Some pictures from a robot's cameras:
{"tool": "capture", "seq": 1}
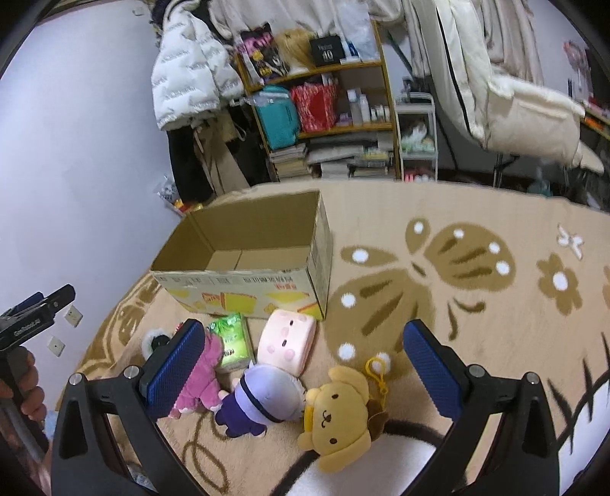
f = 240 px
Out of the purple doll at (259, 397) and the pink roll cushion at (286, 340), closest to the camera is the purple doll.
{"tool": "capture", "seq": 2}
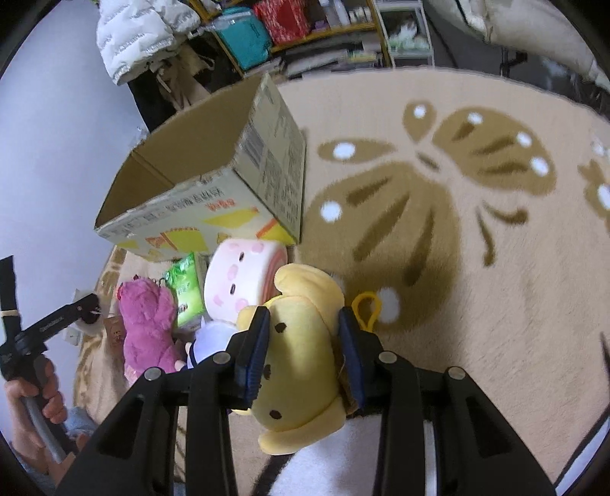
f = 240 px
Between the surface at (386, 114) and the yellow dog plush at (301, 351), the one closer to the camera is the yellow dog plush at (301, 351).
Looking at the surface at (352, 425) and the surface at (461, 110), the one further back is the surface at (461, 110).
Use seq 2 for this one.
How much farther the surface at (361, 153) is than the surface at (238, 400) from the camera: 0.181 m.
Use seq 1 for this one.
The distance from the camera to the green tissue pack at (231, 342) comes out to 0.279 m.
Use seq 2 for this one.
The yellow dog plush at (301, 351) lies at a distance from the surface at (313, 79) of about 0.503 m.
